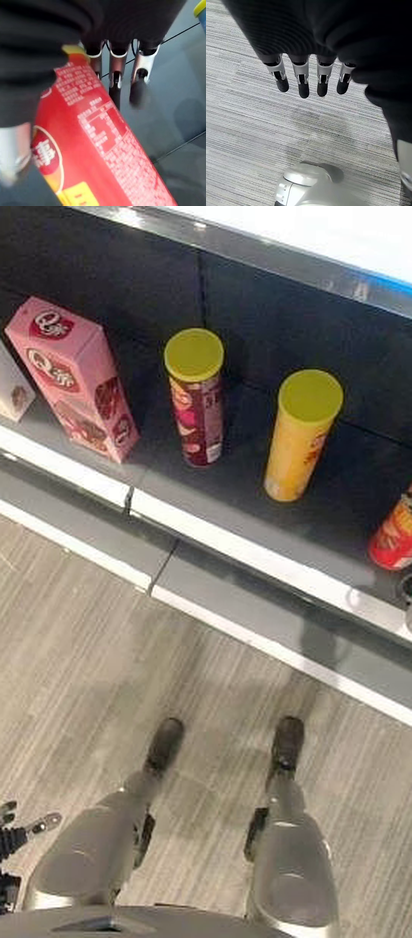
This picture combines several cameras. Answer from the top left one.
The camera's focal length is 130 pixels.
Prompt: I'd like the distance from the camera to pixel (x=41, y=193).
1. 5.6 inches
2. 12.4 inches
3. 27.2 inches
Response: 2.

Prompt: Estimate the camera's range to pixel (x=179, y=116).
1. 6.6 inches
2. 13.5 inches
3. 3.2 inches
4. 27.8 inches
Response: 2.

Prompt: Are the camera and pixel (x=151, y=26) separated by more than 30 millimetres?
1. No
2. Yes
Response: 2.

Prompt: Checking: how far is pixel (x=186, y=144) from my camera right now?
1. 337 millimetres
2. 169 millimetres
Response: 1.

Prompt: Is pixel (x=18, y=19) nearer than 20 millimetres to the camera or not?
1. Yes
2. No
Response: 2.

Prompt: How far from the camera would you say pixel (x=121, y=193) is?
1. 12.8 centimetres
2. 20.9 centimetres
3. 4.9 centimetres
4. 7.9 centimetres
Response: 4.

